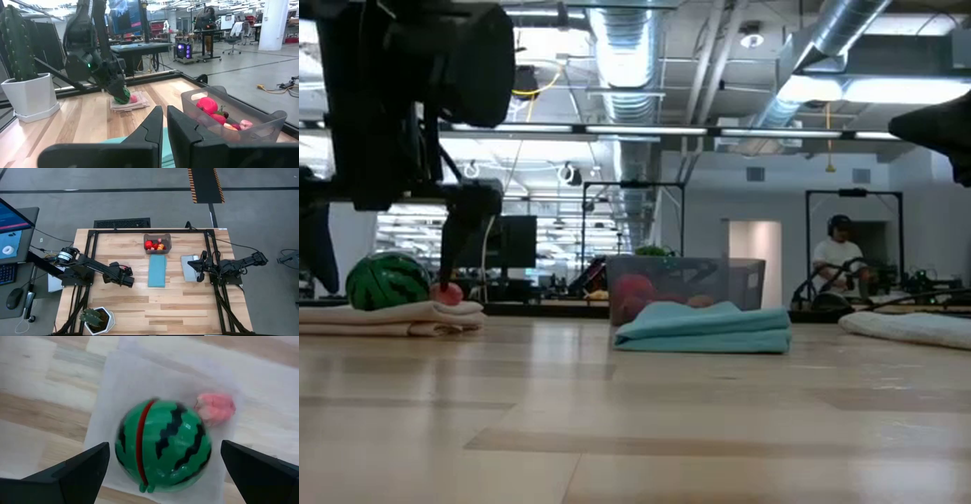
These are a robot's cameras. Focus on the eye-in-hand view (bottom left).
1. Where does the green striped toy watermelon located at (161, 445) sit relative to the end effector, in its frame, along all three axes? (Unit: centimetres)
0.4 centimeters to the left, 1.5 centimeters up and 2.4 centimeters back, relative to the hand.
